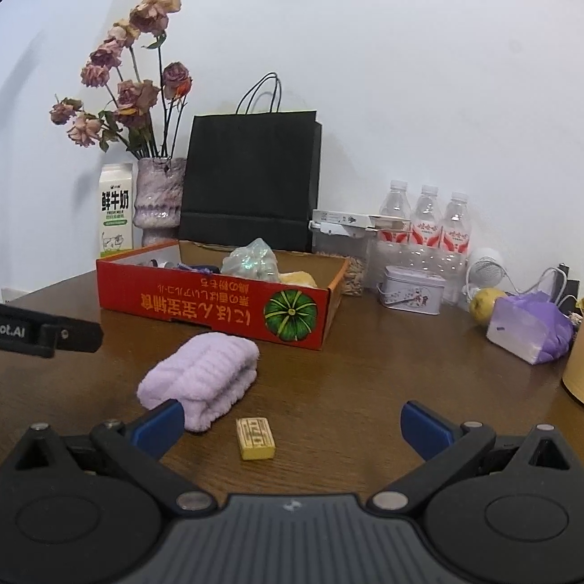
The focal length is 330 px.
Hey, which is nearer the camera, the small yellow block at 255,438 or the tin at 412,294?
The small yellow block is nearer.
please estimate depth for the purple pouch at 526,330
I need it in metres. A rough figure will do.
It's 0.37 m away.
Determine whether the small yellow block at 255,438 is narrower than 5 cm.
Yes
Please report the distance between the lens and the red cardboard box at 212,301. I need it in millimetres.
The depth is 369 mm.
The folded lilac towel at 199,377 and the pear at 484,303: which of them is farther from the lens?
Looks like the pear.
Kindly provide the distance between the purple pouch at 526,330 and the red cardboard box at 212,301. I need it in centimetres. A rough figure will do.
roughly 41 cm
